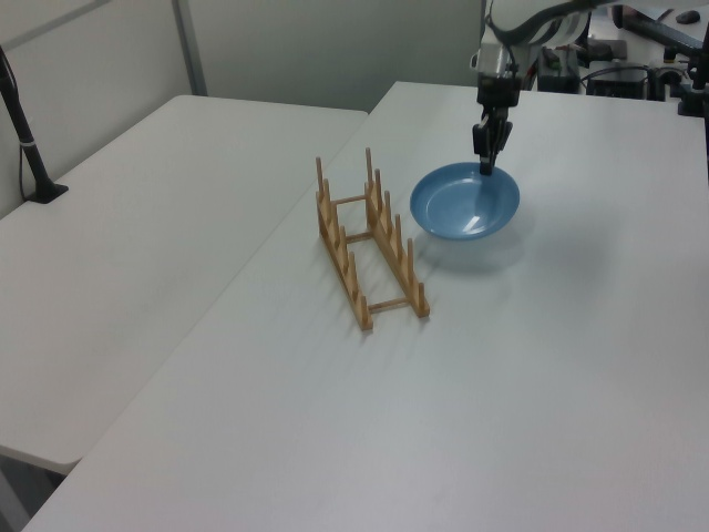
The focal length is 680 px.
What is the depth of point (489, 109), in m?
1.212
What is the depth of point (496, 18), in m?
1.058
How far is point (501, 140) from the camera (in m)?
1.258
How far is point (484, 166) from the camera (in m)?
1.265
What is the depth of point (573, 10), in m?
0.987
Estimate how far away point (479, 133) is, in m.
1.212
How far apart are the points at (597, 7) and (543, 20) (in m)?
0.080
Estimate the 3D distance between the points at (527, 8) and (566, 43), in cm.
14.2
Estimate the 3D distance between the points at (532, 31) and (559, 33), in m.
0.077
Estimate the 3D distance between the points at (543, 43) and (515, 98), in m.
0.130
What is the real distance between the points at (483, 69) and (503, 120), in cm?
10.5
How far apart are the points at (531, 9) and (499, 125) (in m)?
0.245
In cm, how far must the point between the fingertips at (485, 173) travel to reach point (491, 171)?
1.1
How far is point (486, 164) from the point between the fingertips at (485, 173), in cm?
2.7
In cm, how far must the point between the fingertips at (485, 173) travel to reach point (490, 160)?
3.1
